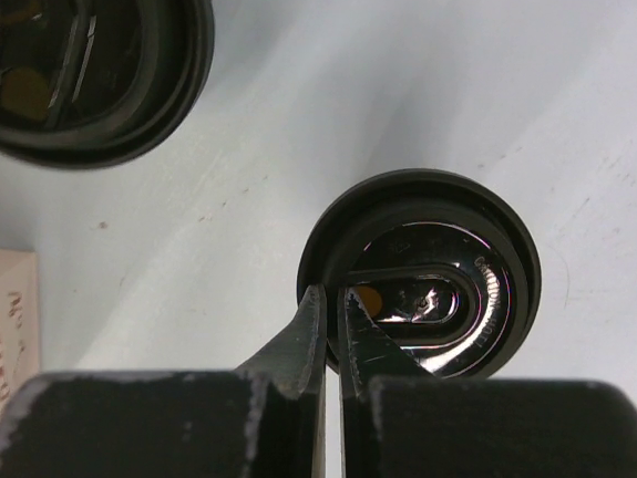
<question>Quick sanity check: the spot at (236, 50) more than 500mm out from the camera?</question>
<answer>no</answer>
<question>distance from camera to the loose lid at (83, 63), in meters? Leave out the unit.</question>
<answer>0.125</answer>
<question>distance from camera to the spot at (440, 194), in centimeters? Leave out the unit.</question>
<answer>14.4</answer>
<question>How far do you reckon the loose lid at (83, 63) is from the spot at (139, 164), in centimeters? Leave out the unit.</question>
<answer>13.2</answer>
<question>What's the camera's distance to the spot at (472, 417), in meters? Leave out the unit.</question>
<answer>0.032</answer>
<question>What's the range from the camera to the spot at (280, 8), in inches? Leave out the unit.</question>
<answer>9.2</answer>
